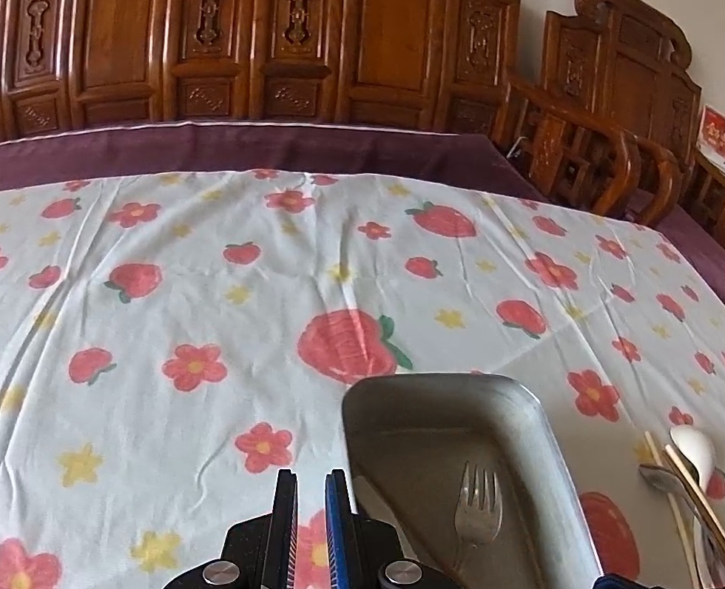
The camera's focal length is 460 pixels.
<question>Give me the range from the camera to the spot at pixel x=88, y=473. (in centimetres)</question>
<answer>Roughly 21.4 cm from the viewpoint.</answer>
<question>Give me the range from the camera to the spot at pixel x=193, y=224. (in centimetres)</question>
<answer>Roughly 43.3 cm from the viewpoint.</answer>
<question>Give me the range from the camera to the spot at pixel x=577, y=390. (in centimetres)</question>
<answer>Roughly 34.0 cm from the viewpoint.</answer>
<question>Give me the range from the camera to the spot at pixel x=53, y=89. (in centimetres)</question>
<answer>Roughly 91.6 cm from the viewpoint.</answer>
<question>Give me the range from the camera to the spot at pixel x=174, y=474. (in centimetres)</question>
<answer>Roughly 22.7 cm from the viewpoint.</answer>
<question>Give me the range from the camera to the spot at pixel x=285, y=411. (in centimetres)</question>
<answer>Roughly 27.7 cm from the viewpoint.</answer>
